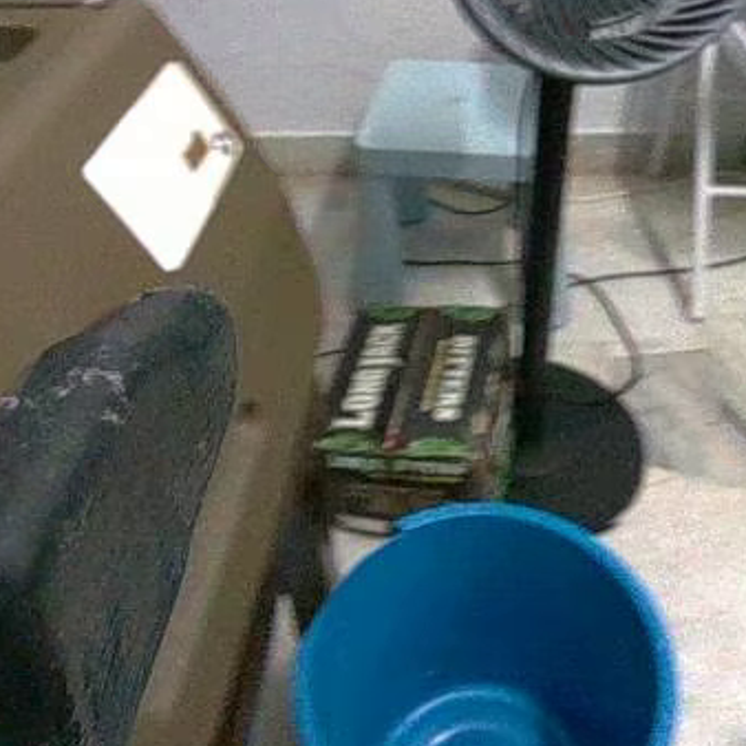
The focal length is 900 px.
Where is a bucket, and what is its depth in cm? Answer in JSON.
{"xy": [488, 667], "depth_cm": 82.0}
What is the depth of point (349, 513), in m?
0.956
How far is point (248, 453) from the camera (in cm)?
36.4
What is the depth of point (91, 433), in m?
0.066
